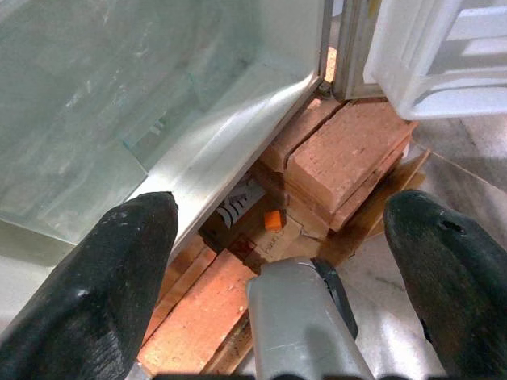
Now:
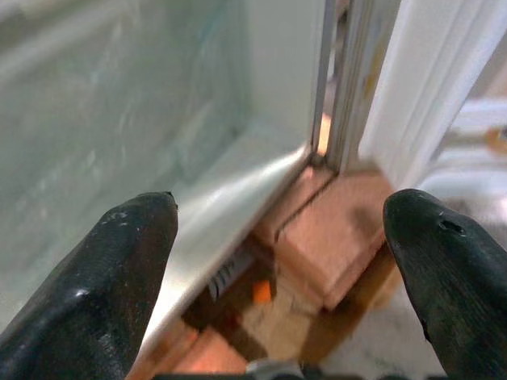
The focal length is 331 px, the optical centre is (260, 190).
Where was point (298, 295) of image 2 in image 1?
[306, 222]
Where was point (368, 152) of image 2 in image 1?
[372, 75]
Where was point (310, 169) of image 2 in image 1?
[317, 97]
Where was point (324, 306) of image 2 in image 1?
[330, 230]
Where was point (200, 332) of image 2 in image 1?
[218, 254]
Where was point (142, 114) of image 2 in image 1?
[157, 37]
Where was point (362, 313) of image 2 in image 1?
[366, 234]
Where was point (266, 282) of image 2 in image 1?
[277, 213]
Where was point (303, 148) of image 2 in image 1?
[310, 77]
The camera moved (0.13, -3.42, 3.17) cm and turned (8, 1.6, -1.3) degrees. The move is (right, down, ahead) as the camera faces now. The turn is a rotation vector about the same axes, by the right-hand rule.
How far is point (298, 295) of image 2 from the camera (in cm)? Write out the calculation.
In image 1: (306, 222)
Lens distortion: small
Without the rotation = (306, 222) rotated by (-8, -1.6, 1.3) degrees = (296, 270)
Disparity in y = 270 − 295 = -25 px
Pixels from centre = 270 − 190 = 80 px
Depth = (focal length × move down − pixels from centre × move ahead) ÷ disparity = (331 × (-3.42) − 80 × 3.17) ÷ (-25) = (-1132.02 − 253.6) ÷ (-25) = -1385.62 ÷ (-25) = 55.4 cm
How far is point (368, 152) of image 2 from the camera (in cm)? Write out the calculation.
In image 1: (372, 75)
Lens distortion: small
Without the rotation = (372, 75) rotated by (-8, -1.6, 1.3) degrees = (360, 128)
Disparity in y = 128 − 152 = -24 px
Pixels from centre = 128 − 190 = -62 px
Depth = (focal length × move down − pixels from centre × move ahead) ÷ disparity = (331 × (-3.42) − (-62) × 3.17) ÷ (-24) = (-1132.02 − (-196.54)) ÷ (-24) = -935.48 ÷ (-24) = 39.0 cm
